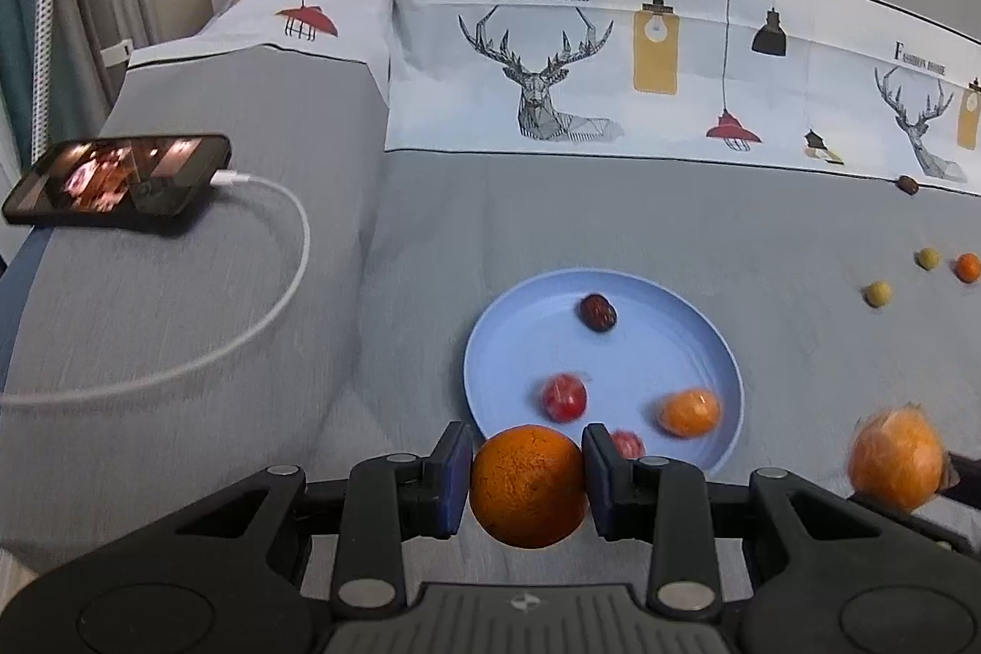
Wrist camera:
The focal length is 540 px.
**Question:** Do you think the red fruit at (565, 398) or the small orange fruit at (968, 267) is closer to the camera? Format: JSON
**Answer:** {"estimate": "red fruit"}

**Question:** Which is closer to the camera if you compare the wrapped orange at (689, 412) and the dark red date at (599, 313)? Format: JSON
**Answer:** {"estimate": "wrapped orange"}

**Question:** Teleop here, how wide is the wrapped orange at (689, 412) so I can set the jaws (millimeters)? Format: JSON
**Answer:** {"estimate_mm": 34}

